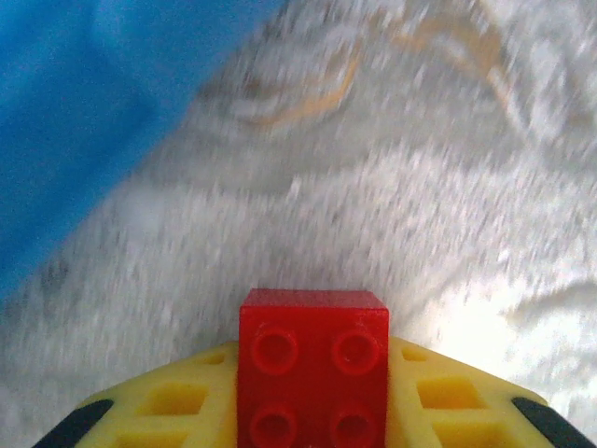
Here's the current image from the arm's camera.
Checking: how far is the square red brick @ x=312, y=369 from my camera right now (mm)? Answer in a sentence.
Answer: The picture puts the square red brick @ x=312, y=369 at a depth of 73 millimeters.
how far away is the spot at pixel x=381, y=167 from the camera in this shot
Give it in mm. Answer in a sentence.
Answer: The depth at the spot at pixel x=381, y=167 is 95 millimeters.
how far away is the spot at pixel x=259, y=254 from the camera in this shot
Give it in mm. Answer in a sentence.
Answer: The z-distance from the camera to the spot at pixel x=259, y=254 is 95 millimeters.
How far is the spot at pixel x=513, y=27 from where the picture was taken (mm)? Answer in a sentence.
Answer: The camera sees the spot at pixel x=513, y=27 at a depth of 94 millimeters.
